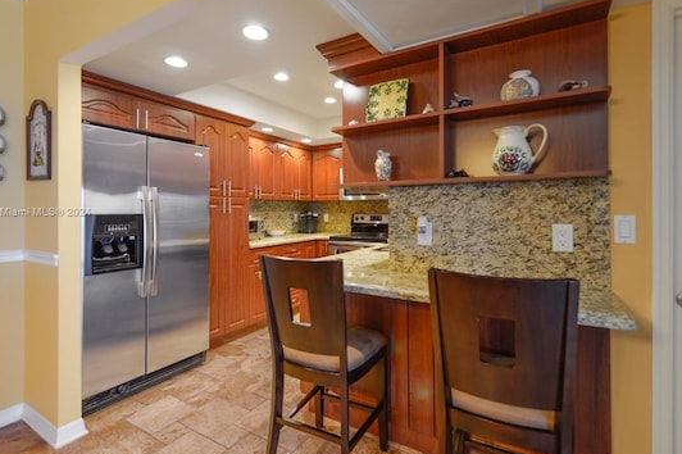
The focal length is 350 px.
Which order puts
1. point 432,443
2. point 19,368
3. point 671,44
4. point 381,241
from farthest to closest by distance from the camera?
point 381,241 > point 19,368 > point 432,443 > point 671,44

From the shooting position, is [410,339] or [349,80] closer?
[410,339]

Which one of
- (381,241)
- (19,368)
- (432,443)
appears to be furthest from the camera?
(381,241)

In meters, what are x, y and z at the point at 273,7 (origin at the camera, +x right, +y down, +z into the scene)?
(-0.34, -1.10, 1.69)

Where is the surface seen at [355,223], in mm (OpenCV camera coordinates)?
(207, -51, 4954)

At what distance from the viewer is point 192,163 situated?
286 cm

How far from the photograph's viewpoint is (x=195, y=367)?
2.95 meters

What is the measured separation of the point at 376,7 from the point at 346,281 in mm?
1250

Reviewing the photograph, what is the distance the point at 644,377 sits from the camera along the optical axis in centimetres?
143

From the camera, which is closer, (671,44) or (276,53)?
(671,44)

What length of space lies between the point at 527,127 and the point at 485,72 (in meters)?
0.36

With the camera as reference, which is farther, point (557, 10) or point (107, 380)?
point (107, 380)

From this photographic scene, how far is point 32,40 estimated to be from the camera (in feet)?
6.45

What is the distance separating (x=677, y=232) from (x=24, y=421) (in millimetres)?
3521

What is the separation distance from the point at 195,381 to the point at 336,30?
2.66 meters

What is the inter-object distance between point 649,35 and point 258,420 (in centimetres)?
275

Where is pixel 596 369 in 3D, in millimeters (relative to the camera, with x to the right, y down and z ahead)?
(1028, 573, 1436)

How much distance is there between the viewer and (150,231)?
2.53 m

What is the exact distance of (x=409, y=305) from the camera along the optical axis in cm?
176

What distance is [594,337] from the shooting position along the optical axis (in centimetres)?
143

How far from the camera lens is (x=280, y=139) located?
4.40 meters

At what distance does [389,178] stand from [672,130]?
3.93 ft

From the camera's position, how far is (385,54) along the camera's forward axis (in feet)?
6.11
